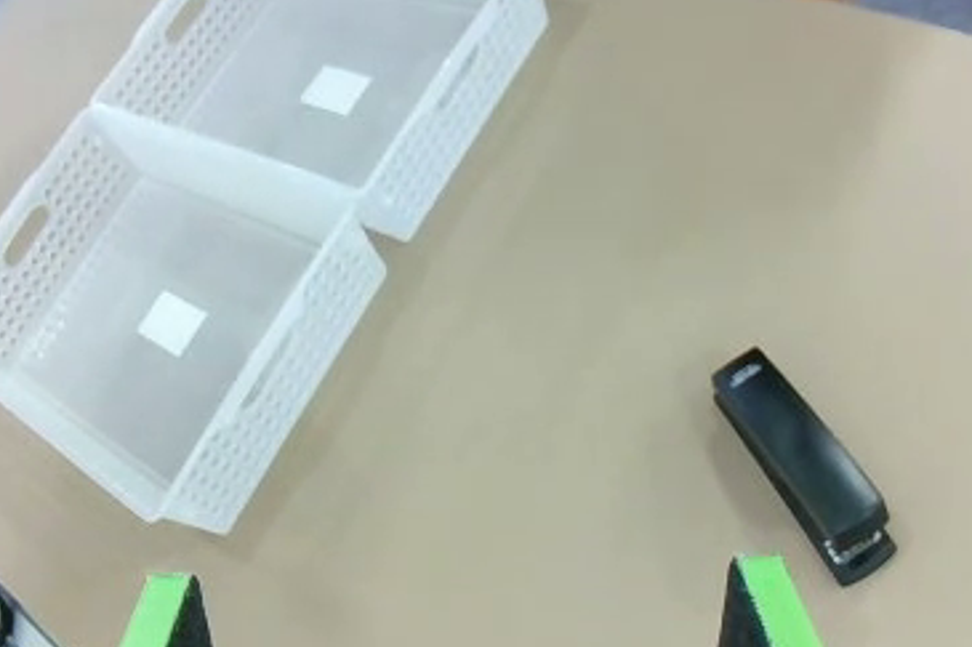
- Can you tell how far the stapler located at (802, 464) is from the camera? Tell me briefly.
- Depth: 403 millimetres.
- From this photo, how wide is the stapler located at (802, 464)? Tell me briefly.
- Looks like 34 millimetres.
